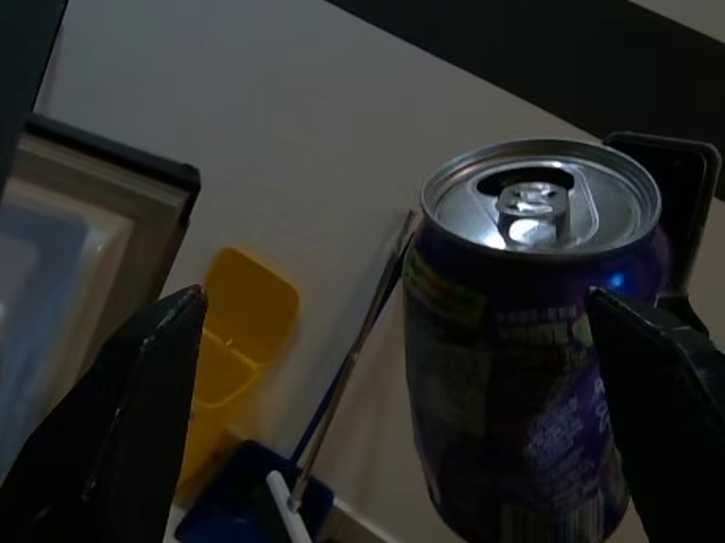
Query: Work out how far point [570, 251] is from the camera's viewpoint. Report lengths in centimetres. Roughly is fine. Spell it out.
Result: twelve centimetres
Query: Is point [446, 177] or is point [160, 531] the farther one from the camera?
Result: point [446, 177]
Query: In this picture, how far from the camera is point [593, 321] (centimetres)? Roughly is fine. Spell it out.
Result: ten centimetres
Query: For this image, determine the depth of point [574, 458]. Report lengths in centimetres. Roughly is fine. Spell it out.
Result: thirteen centimetres
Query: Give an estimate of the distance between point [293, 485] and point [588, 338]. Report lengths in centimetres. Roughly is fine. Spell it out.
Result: one hundred eleven centimetres
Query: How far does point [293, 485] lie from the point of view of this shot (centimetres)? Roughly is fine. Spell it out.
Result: one hundred sixteen centimetres
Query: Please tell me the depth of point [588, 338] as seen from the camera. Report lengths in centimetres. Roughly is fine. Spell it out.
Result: twelve centimetres
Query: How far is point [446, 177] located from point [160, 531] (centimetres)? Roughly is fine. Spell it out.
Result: ten centimetres
